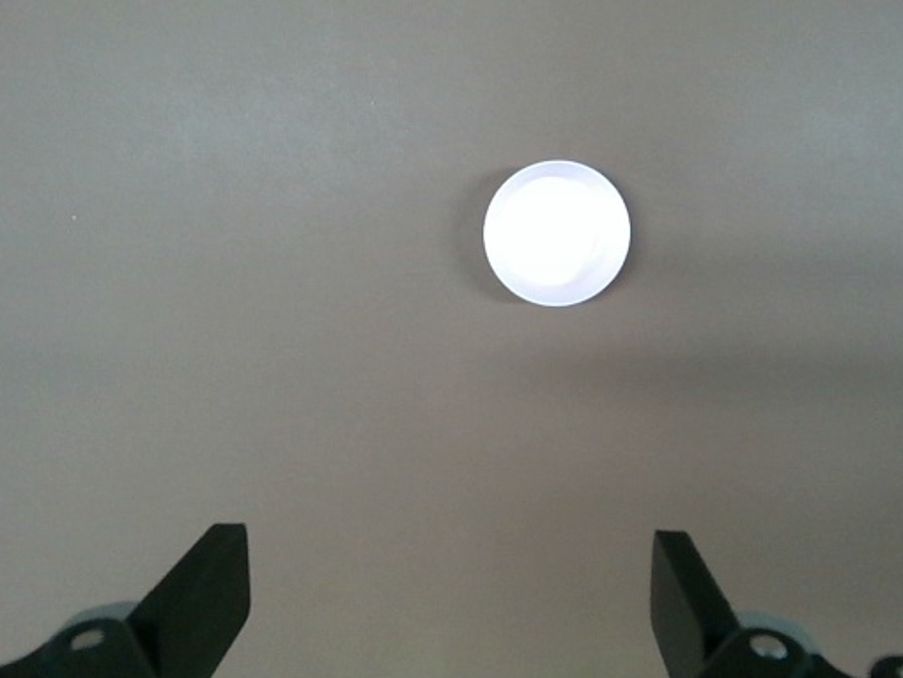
camera to the pink bowl distance pls
Tell me briefly.
It's 0.599 m away.
Edge to edge, how wide is the pink bowl? Tell me briefly.
About 0.125 m, judging by the image.
